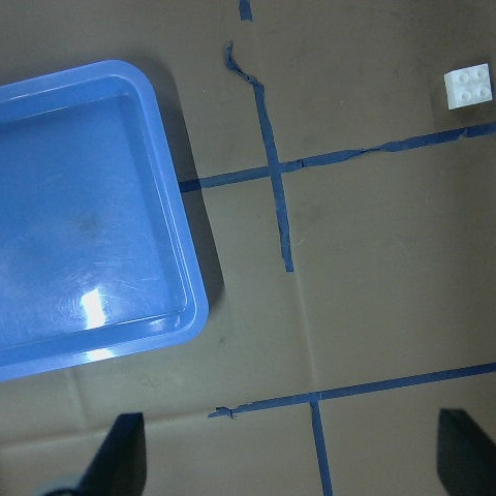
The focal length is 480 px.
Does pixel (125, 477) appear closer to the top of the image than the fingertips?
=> no
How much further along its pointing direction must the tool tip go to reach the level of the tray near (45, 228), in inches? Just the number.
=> 12.4
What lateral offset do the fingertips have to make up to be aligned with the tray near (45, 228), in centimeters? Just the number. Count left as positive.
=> +21.7
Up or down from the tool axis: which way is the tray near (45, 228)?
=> up
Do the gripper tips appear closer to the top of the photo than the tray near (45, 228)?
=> no
